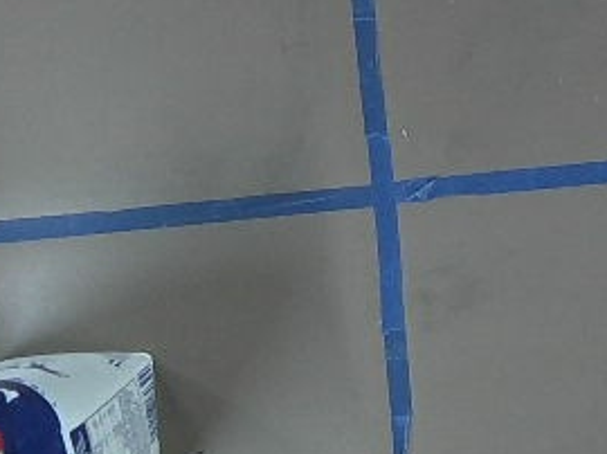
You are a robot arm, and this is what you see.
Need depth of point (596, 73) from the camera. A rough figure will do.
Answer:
45 cm.
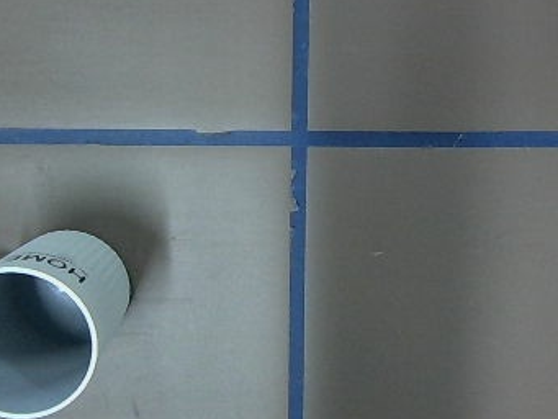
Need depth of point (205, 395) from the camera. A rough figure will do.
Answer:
51 cm.
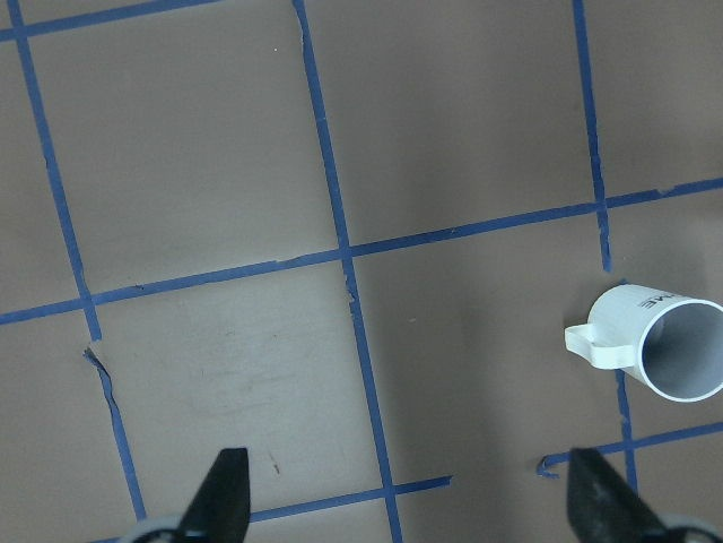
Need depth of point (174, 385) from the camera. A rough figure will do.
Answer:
50 cm.
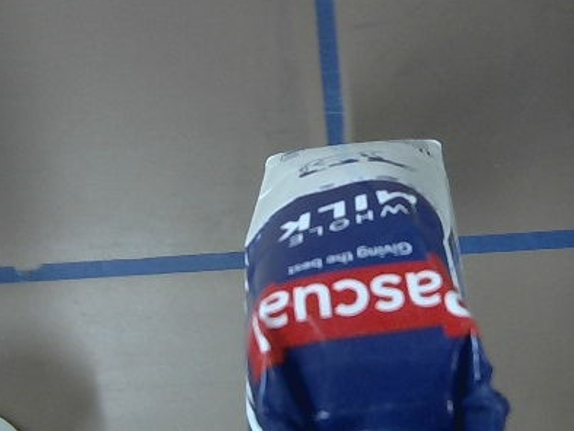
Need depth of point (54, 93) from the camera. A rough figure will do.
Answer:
37 cm.
